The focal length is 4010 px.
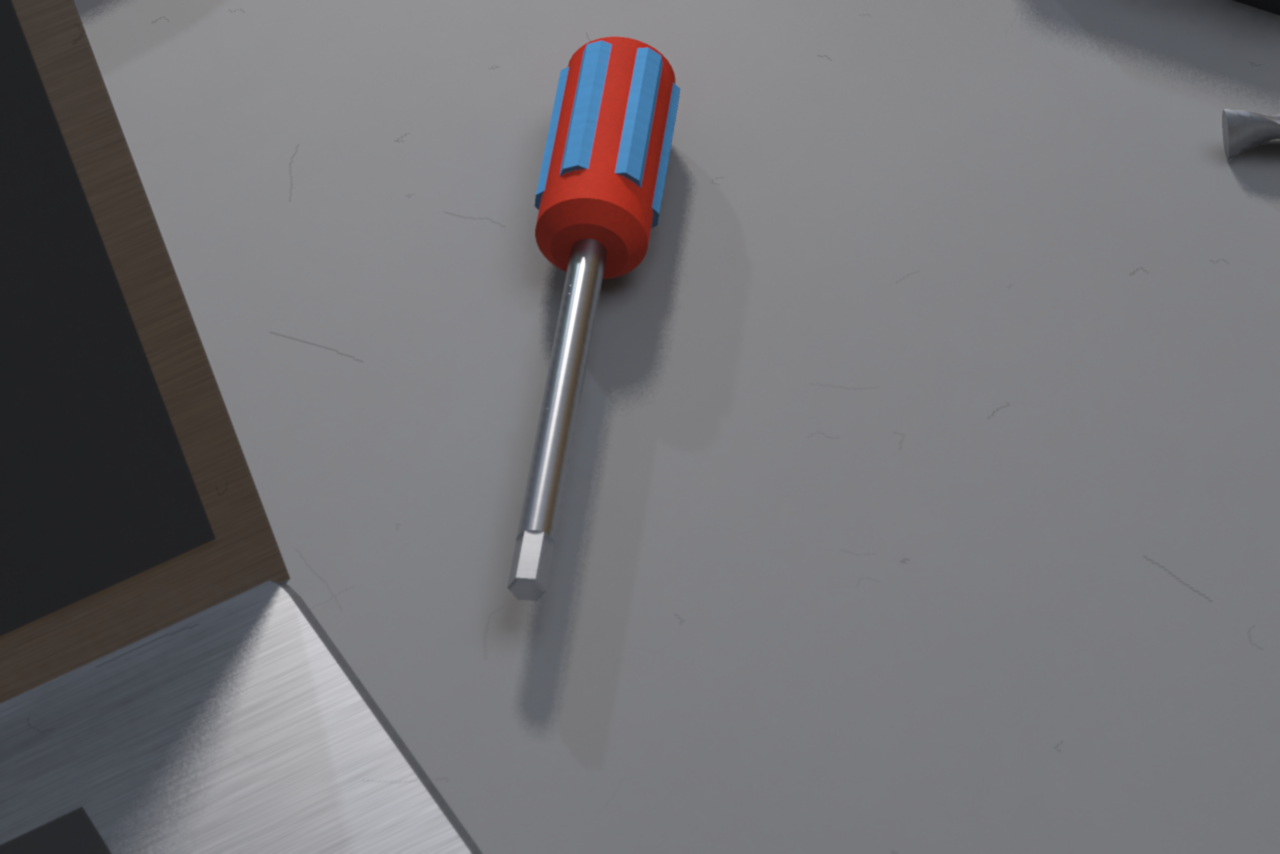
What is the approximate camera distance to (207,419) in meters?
0.617

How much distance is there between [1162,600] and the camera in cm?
63.1

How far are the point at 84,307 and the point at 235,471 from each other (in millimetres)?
36

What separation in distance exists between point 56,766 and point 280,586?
47mm

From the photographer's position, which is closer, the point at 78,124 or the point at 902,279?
the point at 78,124

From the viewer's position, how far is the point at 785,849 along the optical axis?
23.65 inches

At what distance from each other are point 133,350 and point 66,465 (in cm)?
2.0

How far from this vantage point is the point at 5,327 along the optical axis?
1.973 ft

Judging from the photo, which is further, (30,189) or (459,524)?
(459,524)

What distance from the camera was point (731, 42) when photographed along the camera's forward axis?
72.3 cm

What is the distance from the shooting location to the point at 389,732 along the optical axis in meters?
0.604

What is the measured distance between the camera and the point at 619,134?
2.229 feet

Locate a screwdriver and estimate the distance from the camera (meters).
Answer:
(590, 244), 0.670 meters

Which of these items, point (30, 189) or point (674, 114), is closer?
point (30, 189)

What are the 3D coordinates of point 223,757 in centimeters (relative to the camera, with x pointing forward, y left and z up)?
(60.1, 6.2, -5.0)

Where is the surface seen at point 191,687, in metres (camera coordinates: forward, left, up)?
(0.611, 0.068, -0.040)

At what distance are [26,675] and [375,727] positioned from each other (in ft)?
0.179

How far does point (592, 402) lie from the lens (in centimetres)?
66.4
